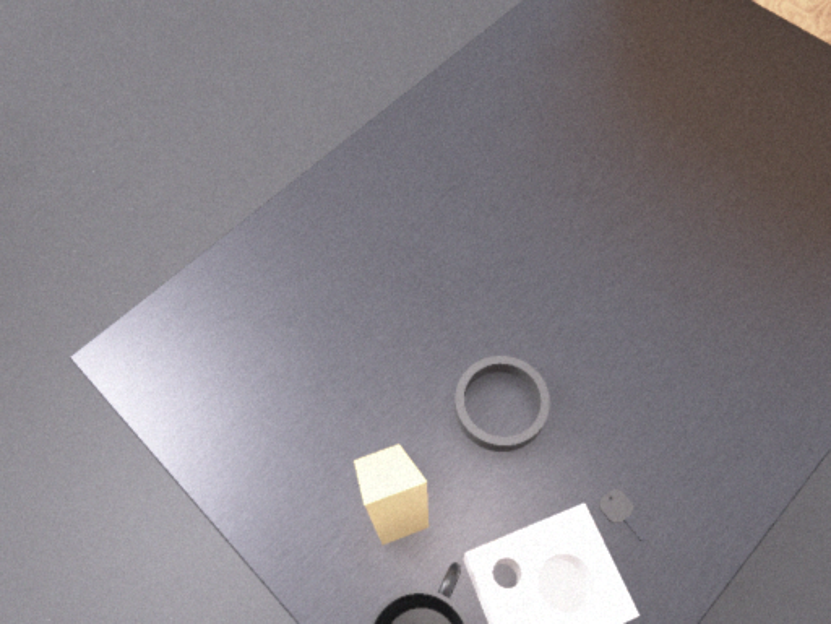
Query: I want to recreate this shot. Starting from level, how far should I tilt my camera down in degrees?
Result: 64
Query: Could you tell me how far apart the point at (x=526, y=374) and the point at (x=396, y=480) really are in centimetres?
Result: 22.4
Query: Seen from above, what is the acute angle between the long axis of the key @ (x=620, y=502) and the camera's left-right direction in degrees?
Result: 55
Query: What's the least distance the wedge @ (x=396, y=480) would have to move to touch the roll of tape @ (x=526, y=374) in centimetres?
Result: 6.3
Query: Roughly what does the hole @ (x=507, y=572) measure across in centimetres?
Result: 2.6
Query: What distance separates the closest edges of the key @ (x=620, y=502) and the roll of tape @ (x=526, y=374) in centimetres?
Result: 8.3
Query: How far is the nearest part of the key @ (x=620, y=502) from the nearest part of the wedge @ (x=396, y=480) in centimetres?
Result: 16.3
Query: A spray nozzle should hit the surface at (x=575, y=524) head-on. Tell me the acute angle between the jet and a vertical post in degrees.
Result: 0
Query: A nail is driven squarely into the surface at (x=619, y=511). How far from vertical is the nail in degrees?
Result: 1
